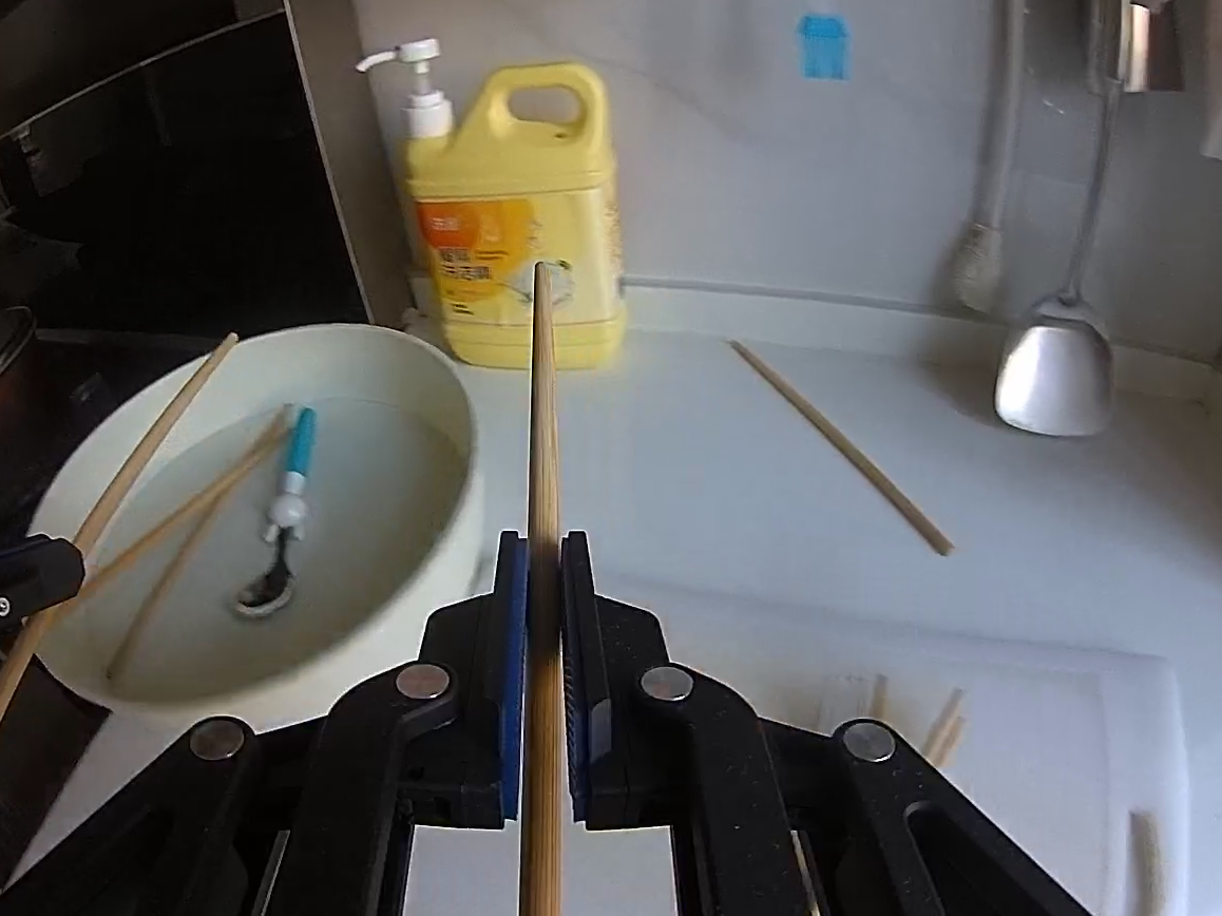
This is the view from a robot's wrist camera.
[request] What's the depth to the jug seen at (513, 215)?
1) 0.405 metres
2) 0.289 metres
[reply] 1) 0.405 metres
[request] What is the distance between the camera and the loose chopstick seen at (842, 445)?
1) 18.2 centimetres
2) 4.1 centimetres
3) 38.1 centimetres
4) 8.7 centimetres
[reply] 3) 38.1 centimetres
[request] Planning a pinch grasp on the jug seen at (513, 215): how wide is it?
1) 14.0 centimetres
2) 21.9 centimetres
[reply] 1) 14.0 centimetres
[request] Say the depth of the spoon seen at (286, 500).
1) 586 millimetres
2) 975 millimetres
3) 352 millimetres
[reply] 3) 352 millimetres
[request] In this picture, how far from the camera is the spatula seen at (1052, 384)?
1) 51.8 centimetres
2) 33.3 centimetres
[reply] 2) 33.3 centimetres
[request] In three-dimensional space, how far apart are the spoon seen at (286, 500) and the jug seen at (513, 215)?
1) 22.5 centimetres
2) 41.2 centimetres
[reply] 1) 22.5 centimetres
